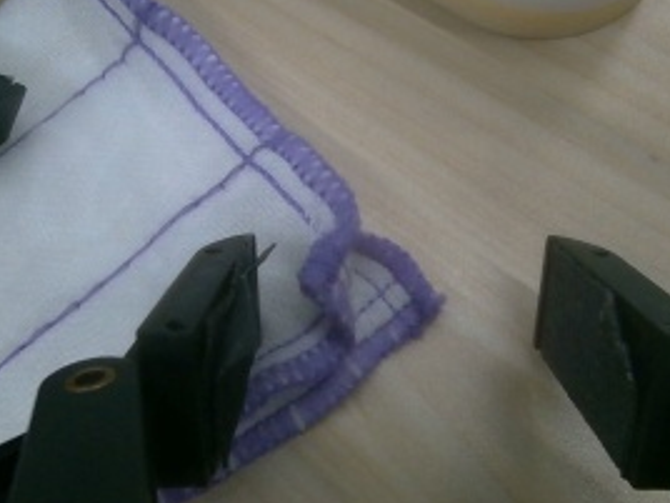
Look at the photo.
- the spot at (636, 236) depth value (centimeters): 11.8
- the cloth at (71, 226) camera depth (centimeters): 10.2
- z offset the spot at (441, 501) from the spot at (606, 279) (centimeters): 2.9
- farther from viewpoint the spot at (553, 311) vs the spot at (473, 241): spot at (473, 241)
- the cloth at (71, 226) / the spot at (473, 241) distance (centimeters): 8.2
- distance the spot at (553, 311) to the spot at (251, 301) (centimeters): 5.0
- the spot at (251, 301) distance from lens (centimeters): 8.6
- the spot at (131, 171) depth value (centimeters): 10.6
